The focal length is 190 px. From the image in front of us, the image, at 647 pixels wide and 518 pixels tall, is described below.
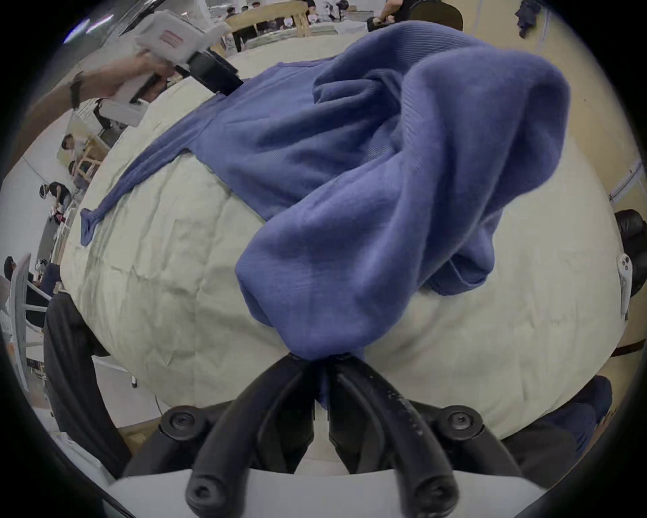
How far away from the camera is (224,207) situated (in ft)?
0.429

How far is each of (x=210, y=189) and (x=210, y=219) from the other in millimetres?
34

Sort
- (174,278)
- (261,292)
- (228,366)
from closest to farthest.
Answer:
(261,292)
(228,366)
(174,278)

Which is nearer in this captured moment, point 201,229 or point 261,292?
point 261,292

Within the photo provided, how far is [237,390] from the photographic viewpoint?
0.294 ft

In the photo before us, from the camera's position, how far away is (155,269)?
121 mm

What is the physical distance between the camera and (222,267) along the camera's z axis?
0.113m

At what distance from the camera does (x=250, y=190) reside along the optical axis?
0.127m

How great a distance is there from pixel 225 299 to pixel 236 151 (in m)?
0.111

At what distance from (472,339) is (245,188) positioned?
18.4 cm

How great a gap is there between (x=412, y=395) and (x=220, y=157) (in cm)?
22.5

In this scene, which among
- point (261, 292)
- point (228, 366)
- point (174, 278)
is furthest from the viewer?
point (174, 278)

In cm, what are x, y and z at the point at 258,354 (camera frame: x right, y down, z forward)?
(-3.7, 5.4, 9.6)

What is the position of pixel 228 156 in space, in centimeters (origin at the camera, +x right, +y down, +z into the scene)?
(-7.9, -8.5, 13.1)

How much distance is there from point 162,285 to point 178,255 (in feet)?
0.093

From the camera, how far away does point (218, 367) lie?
95 mm

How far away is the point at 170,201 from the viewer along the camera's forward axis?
0.145 metres

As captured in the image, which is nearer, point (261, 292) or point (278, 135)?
point (261, 292)

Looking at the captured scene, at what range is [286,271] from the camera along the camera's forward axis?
7.2cm

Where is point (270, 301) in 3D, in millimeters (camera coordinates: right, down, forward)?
(-21, 17, 73)

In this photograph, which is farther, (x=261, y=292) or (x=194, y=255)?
(x=194, y=255)

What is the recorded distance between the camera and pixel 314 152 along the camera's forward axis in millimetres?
99

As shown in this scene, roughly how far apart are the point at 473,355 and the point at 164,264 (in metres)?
0.231
